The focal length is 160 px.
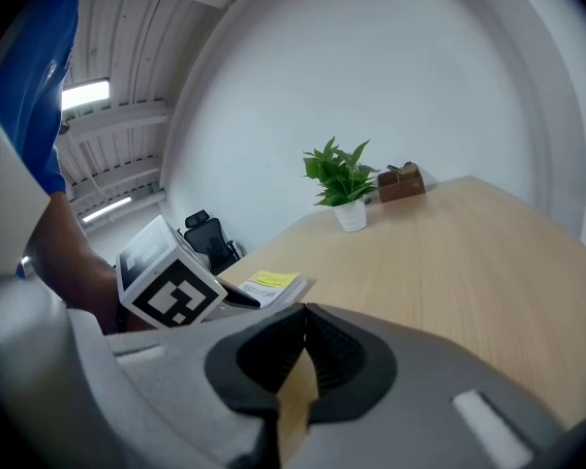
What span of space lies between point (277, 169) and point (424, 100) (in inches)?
38.52

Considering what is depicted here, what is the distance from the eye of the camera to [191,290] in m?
0.111

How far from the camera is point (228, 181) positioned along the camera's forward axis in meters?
1.510

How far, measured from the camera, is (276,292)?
0.303m

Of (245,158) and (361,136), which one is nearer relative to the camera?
(361,136)

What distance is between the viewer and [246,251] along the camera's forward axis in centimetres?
194.8

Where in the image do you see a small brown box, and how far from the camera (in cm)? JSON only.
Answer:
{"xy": [400, 182], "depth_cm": 53.4}

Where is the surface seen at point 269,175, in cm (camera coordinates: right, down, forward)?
(-19.0, -46.1, 116.2)

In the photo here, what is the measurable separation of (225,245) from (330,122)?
6.397ft

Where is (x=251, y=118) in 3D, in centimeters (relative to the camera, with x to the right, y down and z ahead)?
(-33.3, -88.4, 100.9)

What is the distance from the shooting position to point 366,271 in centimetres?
27.0

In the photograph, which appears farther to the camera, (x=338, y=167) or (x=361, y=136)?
(x=361, y=136)

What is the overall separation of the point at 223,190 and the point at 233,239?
2.189ft

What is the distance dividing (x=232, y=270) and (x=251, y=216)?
98.8cm

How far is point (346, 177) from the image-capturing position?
407 mm

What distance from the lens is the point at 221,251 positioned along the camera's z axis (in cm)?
208.4

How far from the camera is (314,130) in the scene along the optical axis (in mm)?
796

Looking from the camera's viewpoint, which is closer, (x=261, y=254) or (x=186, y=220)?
(x=261, y=254)
